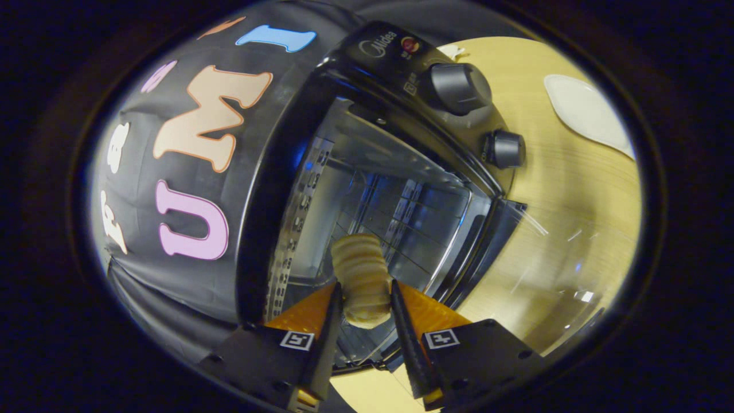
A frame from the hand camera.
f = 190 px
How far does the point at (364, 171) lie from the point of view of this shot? ~266 mm.
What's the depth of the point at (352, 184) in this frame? ~273 mm.
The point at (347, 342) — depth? ~174 mm.
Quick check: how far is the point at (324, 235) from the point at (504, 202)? ~240 mm.
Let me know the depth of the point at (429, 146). ~89 mm.
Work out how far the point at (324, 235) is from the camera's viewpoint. ~277 mm.
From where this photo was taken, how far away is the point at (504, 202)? ~128 mm.
